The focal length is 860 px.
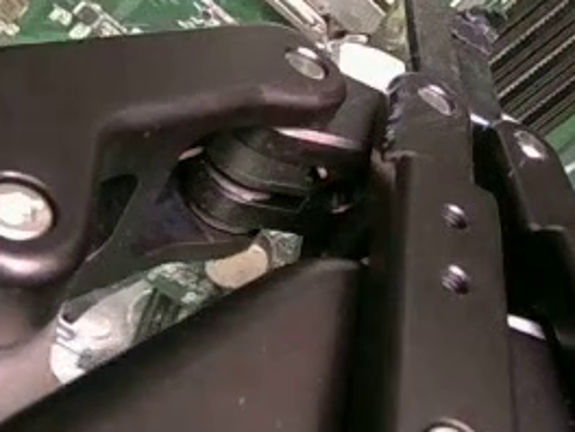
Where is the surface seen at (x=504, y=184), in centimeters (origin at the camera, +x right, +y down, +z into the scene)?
(2.9, -0.4, 11.4)

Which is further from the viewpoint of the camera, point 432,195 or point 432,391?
point 432,195

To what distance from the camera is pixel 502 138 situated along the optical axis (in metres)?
0.121

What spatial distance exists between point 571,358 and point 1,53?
6.5 centimetres

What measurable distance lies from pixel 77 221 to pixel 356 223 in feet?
0.125

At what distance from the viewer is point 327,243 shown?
0.113 metres

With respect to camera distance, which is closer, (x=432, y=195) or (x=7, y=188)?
(x=7, y=188)

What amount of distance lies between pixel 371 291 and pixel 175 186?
0.120ft

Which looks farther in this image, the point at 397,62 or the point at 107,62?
the point at 397,62

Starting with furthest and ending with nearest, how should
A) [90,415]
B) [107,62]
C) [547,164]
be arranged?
[547,164]
[107,62]
[90,415]

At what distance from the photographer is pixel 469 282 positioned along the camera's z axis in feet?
0.275

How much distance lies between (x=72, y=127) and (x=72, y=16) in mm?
155

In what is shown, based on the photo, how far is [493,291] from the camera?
85 millimetres

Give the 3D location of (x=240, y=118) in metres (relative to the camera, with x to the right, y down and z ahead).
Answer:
(-0.005, -0.011, 0.100)

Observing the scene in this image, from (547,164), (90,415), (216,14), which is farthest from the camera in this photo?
(216,14)

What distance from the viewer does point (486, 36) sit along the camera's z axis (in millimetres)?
151

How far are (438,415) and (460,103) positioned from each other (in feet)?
0.211

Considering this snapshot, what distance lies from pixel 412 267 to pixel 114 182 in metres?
0.035

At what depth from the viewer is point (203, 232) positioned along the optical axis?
109 mm

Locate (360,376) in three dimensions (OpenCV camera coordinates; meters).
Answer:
(0.006, 0.013, 0.074)

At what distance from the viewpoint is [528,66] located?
0.228m

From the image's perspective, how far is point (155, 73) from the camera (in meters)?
0.095

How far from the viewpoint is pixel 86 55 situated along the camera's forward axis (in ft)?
0.301
